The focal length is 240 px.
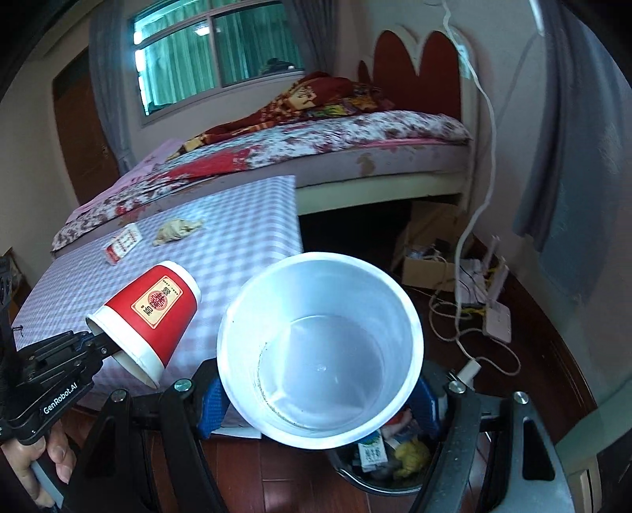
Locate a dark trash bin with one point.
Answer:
[428, 474]

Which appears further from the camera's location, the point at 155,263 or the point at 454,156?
the point at 454,156

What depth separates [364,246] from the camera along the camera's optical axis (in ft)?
3.37

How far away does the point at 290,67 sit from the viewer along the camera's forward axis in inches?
62.01

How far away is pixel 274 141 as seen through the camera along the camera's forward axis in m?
0.67

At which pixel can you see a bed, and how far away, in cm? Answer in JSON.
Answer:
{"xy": [355, 158], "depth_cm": 68.1}

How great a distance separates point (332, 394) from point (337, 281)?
0.185 feet

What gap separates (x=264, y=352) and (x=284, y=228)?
301 mm

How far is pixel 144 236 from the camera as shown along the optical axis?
0.50 metres

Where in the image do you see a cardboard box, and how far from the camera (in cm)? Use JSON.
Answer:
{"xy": [426, 272], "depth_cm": 76.1}

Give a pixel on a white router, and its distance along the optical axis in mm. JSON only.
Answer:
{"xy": [497, 320], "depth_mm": 599}

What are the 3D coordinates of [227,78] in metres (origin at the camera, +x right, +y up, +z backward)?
(-0.791, 1.684, -1.493)

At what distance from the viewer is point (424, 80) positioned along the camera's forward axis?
30.23 inches

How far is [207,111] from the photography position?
157.2 centimetres

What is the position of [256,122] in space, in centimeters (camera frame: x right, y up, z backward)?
(-41.3, 100.2, -136.1)

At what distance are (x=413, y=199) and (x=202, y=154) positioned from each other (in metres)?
0.91

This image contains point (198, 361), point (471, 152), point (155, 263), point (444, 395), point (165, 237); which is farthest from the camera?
point (471, 152)

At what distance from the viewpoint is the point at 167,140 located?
1616mm

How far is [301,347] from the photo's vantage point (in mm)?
122

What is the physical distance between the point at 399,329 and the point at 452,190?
0.93m

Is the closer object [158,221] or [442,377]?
[442,377]
